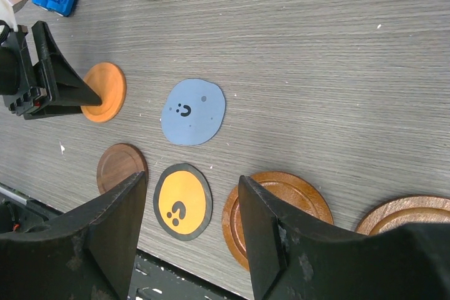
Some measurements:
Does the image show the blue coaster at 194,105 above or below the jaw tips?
The blue coaster at 194,105 appears above the jaw tips in the image.

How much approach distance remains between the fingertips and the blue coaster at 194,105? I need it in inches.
Looks like 6.6in.

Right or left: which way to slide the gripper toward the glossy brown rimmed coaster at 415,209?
Looks like right.

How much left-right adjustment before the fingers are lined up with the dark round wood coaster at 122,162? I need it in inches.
Estimate: 3.8in to the left.

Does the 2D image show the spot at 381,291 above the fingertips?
No.

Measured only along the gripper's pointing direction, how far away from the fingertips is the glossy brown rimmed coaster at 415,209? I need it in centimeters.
Looks like 2.0cm.

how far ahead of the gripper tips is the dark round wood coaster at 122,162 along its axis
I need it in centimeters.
14.0cm.

